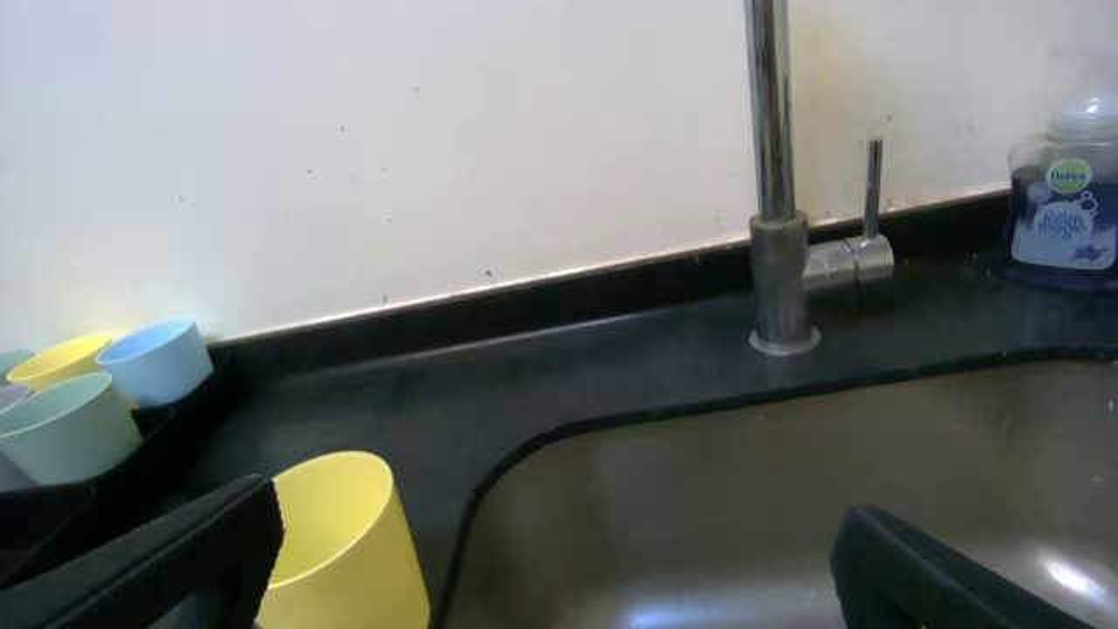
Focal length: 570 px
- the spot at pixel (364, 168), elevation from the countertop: 17.0 centimetres
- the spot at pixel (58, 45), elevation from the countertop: 31.0 centimetres
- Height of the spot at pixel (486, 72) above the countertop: 21.7 centimetres
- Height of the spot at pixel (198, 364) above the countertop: 5.5 centimetres
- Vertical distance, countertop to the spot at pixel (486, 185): 13.4 centimetres
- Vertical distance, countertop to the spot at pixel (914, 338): 0.0 centimetres
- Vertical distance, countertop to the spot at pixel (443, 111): 19.7 centimetres
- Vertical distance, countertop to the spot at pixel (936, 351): 0.0 centimetres
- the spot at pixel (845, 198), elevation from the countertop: 5.7 centimetres
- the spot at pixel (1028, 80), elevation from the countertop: 11.9 centimetres
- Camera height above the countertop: 23.7 centimetres
